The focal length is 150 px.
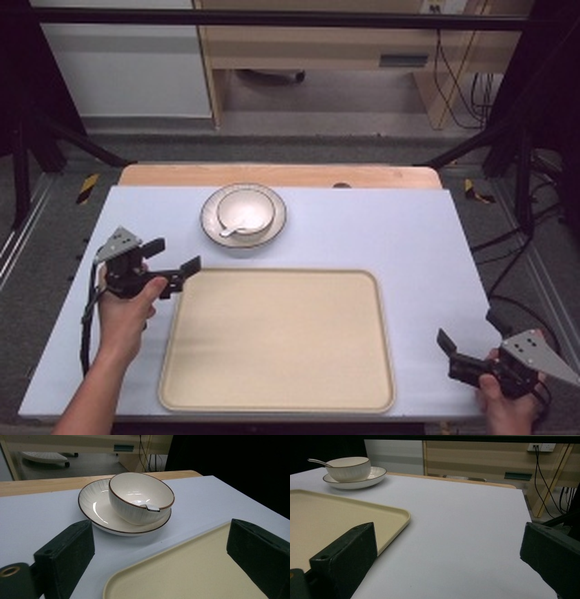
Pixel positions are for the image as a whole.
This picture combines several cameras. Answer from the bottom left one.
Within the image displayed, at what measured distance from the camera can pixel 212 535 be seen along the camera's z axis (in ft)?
1.013

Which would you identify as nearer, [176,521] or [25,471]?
[176,521]

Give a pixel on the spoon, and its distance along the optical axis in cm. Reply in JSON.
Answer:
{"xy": [150, 507], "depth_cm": 21.8}

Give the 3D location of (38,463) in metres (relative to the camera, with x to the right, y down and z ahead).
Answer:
(-1.120, -0.567, 1.548)

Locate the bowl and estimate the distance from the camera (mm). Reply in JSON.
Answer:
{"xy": [140, 497], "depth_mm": 299}

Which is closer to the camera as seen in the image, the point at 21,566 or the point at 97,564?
the point at 21,566

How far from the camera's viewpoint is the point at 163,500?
0.274 metres

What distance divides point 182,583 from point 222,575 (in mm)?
76

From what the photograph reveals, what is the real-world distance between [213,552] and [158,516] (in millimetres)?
128

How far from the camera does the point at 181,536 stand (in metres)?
0.291

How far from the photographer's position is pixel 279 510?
30.69 inches

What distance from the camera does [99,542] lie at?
9.41 inches

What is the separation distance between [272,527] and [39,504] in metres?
0.553

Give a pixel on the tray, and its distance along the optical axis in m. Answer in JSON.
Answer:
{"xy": [192, 571], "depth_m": 0.231}

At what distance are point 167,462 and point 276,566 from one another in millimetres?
1508

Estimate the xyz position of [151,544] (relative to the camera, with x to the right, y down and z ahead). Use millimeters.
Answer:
(11, 48, 259)

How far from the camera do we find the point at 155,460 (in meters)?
1.848

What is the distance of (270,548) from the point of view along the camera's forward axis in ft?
0.212

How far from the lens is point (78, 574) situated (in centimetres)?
7.5

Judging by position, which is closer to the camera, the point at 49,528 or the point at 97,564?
the point at 97,564
